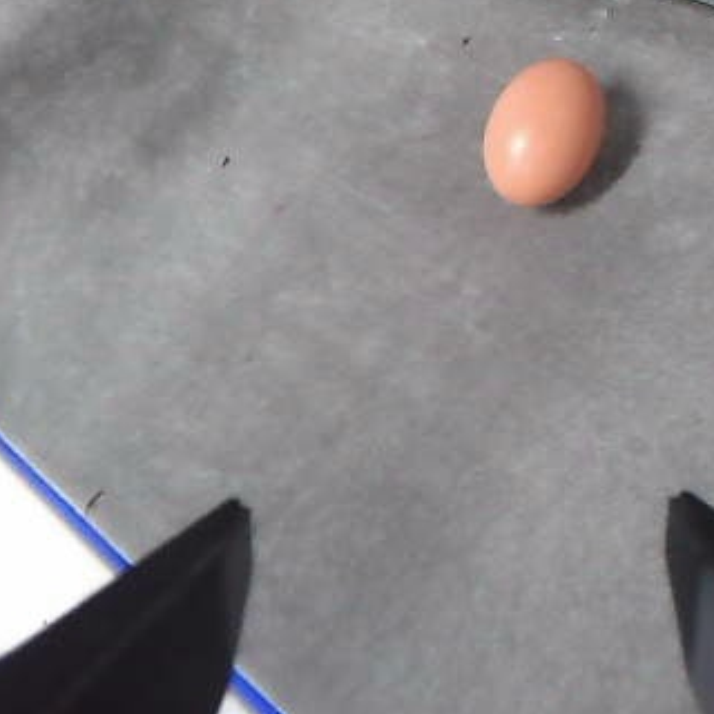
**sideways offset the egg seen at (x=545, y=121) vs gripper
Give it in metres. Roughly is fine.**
0.03 metres right

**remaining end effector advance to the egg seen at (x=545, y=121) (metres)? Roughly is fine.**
~0.26 metres

